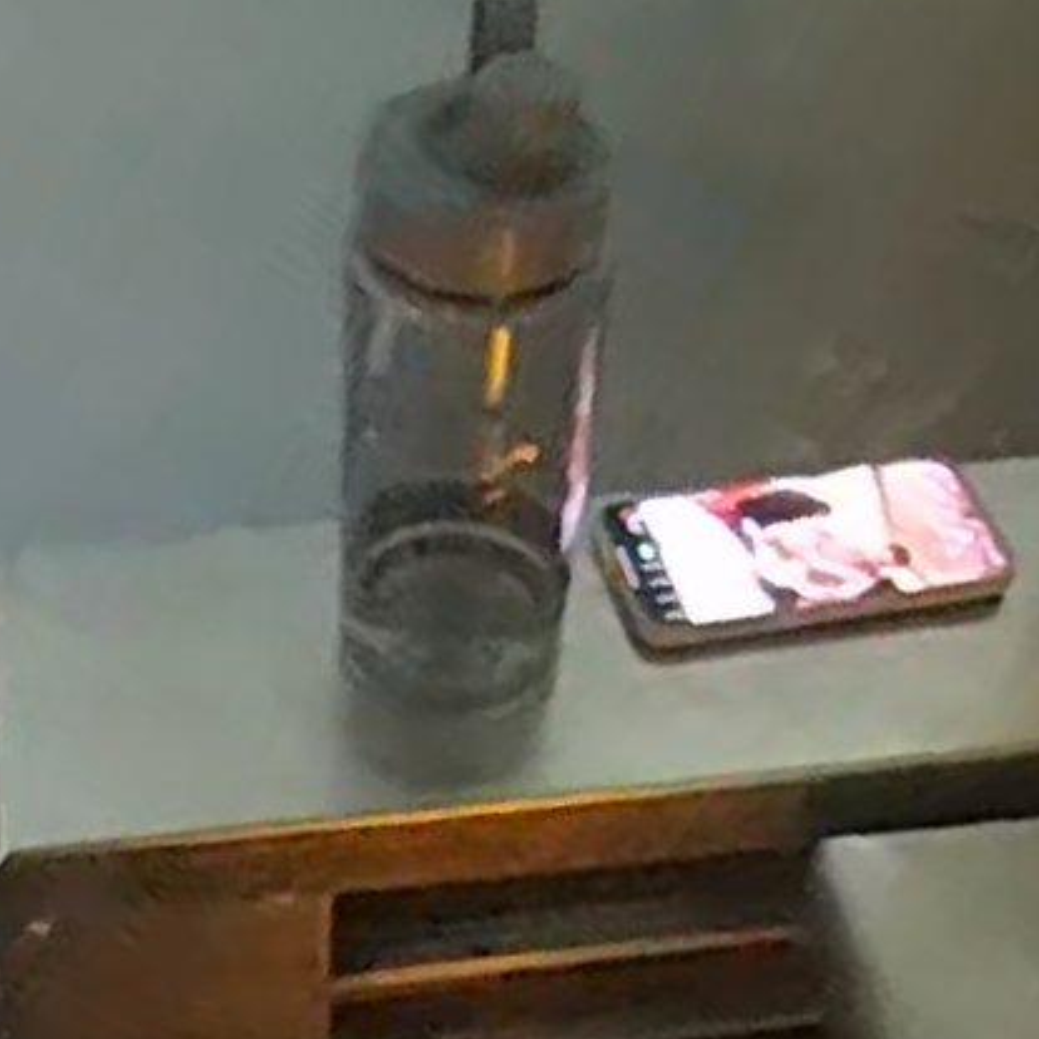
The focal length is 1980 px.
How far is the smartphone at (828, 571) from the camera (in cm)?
83.2
